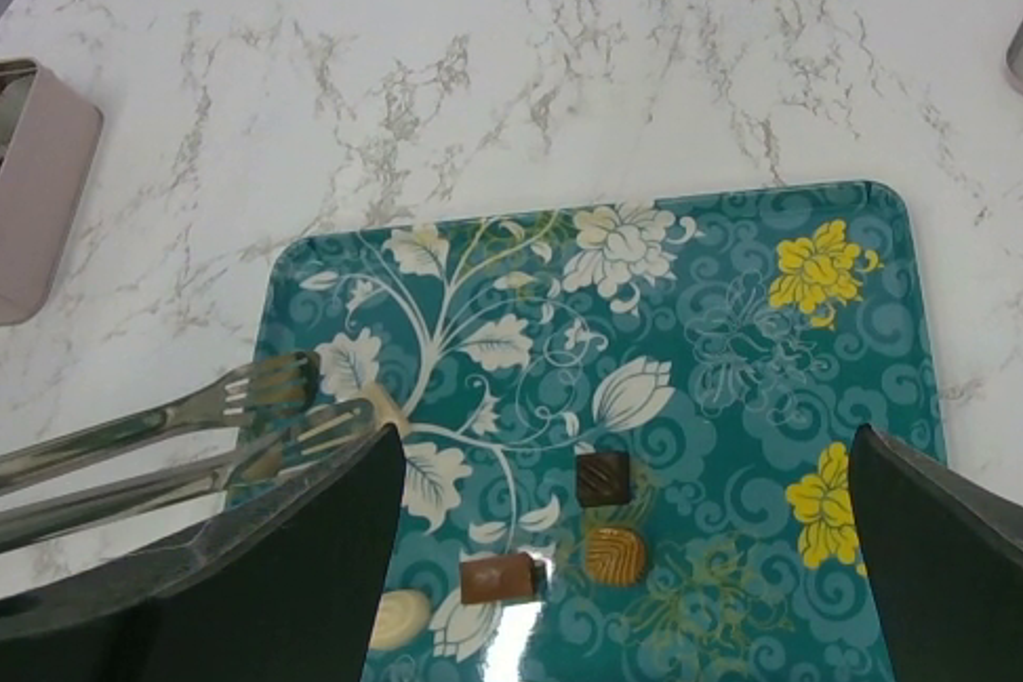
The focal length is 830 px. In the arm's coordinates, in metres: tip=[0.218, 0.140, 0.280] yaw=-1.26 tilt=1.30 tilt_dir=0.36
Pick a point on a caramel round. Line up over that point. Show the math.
Caramel round: at (615, 550)
Going straight down, the gripper lands at: (738, 613)
Offset right in the image: about -0.055 m
Offset up in the image: about 0.028 m
Image right, in the arm's axes = (cos(yaw), sin(yaw)) = (cos(-1.26), sin(-1.26)) = (0.306, -0.952)
Image up, in the arm's axes = (-sin(yaw), cos(yaw)) = (0.952, 0.306)
Move = offset right * image right + offset up * image up = -0.055 * (0.306, -0.952) + 0.028 * (0.952, 0.306) = (0.010, 0.061) m
New position = tip + move = (0.218, 0.140) + (0.010, 0.061) = (0.228, 0.201) m
Length of the move = sqrt(0.010^2 + 0.061^2) = 0.062 m
Lined up before moving (within 0.02 m)? 0.062 >= 0.02, so no
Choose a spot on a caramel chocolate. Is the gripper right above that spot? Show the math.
Caramel chocolate: at (502, 577)
Going straight down, the gripper lands at: (738, 613)
Offset right in the image: about -0.111 m
Offset up in the image: about 0.018 m
Image right, in the arm's axes = (cos(yaw), sin(yaw)) = (cos(-1.26), sin(-1.26)) = (0.306, -0.952)
Image up, in the arm's axes = (-sin(yaw), cos(yaw)) = (0.952, 0.306)
Move = offset right * image right + offset up * image up = -0.111 * (0.306, -0.952) + 0.018 * (0.952, 0.306) = (-0.017, 0.111) m
New position = tip + move = (0.218, 0.140) + (-0.017, 0.111) = (0.201, 0.251) m
Length of the move = sqrt((-0.017)^2 + 0.111^2) = 0.112 m
Lined up (within 0.02 m)? 0.112 >= 0.02, so no
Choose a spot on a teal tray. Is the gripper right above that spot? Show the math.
Teal tray: at (716, 335)
Going straight down, the gripper lands at: (738, 613)
Offset right in the image: about -0.003 m
Offset up in the image: about 0.143 m
Image right, in the arm's axes = (cos(yaw), sin(yaw)) = (cos(-1.26), sin(-1.26)) = (0.306, -0.952)
Image up, in the arm's axes = (-sin(yaw), cos(yaw)) = (0.952, 0.306)
Move = offset right * image right + offset up * image up = -0.003 * (0.306, -0.952) + 0.143 * (0.952, 0.306) = (0.135, 0.047) m
New position = tip + move = (0.218, 0.140) + (0.135, 0.047) = (0.353, 0.187) m
Length of the move = sqrt(0.135^2 + 0.047^2) = 0.143 m
Lined up (within 0.02 m)? 0.143 >= 0.02, so no
